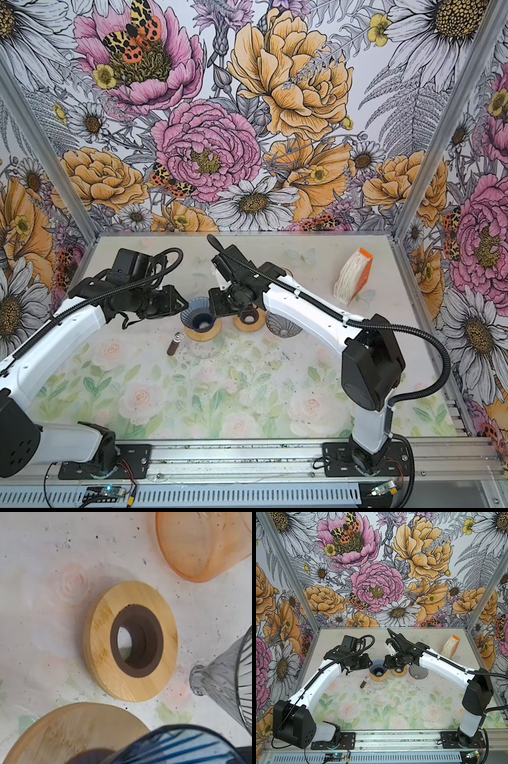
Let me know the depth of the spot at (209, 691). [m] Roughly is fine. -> The z-distance from the camera to the spot at (209, 691) is 0.35 m.
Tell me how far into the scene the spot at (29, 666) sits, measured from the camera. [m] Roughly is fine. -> The scene depth at the spot at (29, 666) is 0.27 m.
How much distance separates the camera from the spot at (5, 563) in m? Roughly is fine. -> Measured from the camera, the spot at (5, 563) is 0.26 m away.
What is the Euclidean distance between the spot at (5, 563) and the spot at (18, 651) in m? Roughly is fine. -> The real-world distance between the spot at (5, 563) and the spot at (18, 651) is approximately 0.07 m.
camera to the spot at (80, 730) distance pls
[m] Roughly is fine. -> From where the picture was taken, the spot at (80, 730) is about 0.15 m away.
